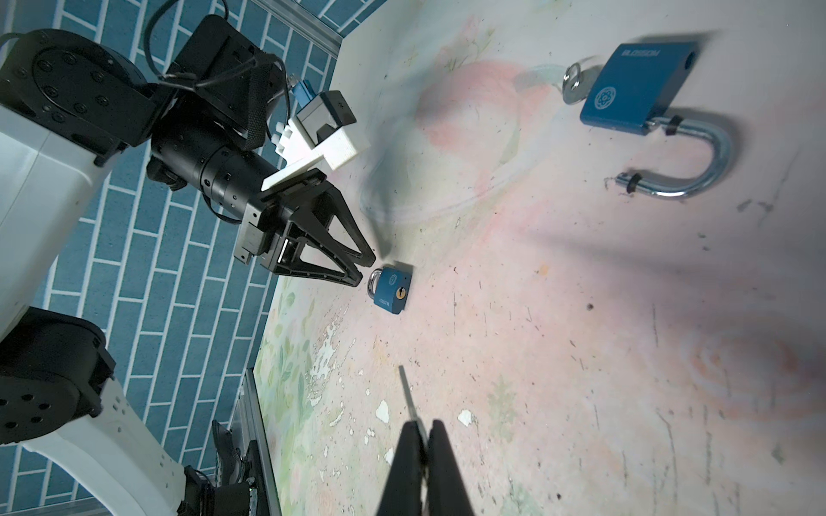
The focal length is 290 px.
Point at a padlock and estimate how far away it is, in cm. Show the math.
Location: (392, 291)
Endpoints: (383, 308), (393, 266)
Apparent size = √((393 − 383)² + (308 − 266)²) = 43 px
Actual size ≈ 3.9 cm
Distance from the camera = focal length × actual size ÷ apparent size = 290 × 3.9 ÷ 43 = 26.3 cm
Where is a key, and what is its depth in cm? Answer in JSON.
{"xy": [406, 390], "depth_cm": 25.0}
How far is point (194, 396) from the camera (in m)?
0.67
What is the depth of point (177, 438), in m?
0.67
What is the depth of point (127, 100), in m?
0.19
